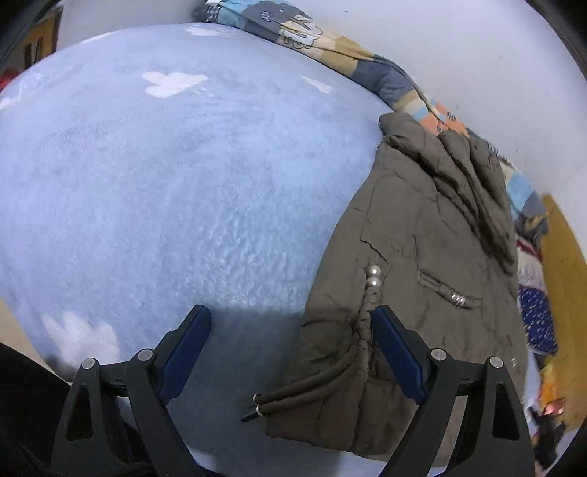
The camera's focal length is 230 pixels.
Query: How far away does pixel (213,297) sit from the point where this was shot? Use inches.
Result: 4.7 in.
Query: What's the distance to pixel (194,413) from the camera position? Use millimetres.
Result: 84 mm.
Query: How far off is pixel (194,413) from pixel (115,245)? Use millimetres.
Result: 106 mm.
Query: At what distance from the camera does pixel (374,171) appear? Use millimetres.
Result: 212 mm.
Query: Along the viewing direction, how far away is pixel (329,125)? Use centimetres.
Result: 27.9 cm.
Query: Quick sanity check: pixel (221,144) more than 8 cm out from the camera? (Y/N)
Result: Y.
